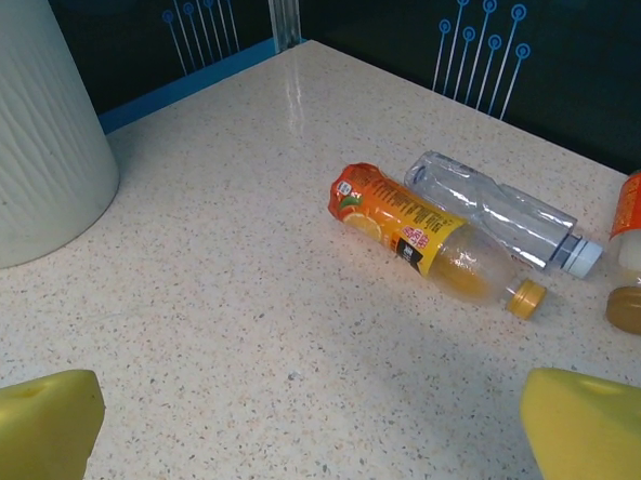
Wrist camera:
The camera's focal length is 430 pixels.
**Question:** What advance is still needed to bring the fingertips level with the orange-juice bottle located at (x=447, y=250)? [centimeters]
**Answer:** The orange-juice bottle located at (x=447, y=250) is 23.7 cm ahead.

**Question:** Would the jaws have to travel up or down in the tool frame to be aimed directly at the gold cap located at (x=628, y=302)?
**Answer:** To aim directly at the gold cap located at (x=628, y=302), the end effector must shift, in its own frame, down.

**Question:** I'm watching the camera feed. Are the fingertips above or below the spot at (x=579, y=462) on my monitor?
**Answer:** The fingertips appear above the spot at (x=579, y=462) in the photo.

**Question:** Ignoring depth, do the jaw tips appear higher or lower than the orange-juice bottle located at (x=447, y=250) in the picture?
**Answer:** The jaw tips are lower in the picture.

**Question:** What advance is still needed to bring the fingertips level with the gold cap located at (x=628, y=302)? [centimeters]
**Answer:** The gold cap located at (x=628, y=302) is 19.7 cm ahead.

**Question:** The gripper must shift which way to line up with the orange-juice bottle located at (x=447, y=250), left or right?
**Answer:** Right, I think.

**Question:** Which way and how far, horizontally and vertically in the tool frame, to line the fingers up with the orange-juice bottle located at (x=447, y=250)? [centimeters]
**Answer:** To center the orange-juice bottle located at (x=447, y=250) on the tool axis, the gripper moves 11.5 cm right and 9.4 cm down.

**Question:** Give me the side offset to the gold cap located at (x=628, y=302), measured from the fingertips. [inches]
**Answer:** Looks like 9.7 in right.

